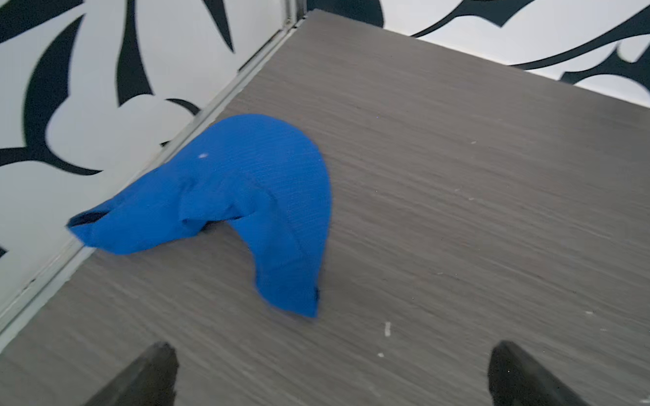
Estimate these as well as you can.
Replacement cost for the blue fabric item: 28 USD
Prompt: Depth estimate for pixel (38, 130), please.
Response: 27.6 cm

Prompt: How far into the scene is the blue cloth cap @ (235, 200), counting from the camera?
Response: 24.5 cm

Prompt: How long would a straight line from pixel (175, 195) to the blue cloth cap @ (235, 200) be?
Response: 5.0 cm

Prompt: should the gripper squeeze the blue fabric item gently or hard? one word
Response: Gently

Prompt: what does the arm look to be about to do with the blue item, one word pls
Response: Grasping

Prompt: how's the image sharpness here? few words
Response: Soft, slightly blurry

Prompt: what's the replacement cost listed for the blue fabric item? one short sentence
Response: The replacement cost is 28 USD.

